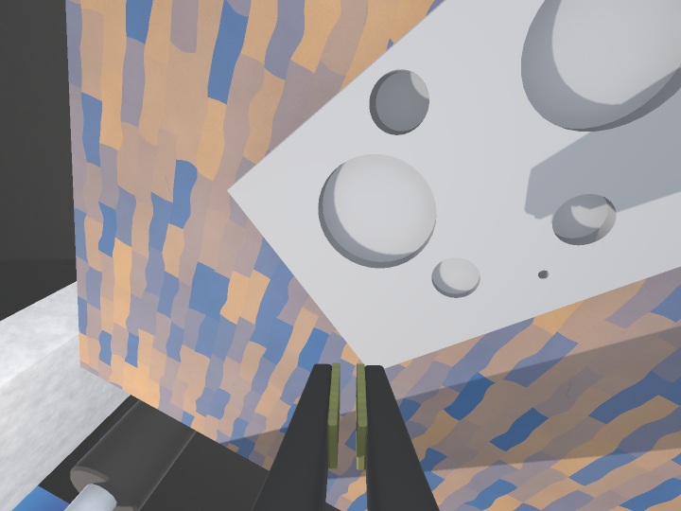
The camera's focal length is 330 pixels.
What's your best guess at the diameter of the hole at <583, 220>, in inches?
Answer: 0.8
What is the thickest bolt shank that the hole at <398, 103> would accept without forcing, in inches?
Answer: 0.9
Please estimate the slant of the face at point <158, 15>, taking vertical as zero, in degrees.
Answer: 90
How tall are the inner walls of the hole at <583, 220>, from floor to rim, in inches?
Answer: 0.3
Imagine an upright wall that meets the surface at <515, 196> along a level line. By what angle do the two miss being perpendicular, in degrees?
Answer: 0
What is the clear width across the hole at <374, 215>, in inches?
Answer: 2.1
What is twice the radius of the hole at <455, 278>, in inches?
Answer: 0.8
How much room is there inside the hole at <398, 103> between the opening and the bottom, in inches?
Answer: 0.6
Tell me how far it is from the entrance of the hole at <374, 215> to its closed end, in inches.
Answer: 0.3
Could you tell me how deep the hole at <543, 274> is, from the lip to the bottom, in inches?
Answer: 0.2
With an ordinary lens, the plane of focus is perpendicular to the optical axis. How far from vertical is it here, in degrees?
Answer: 60
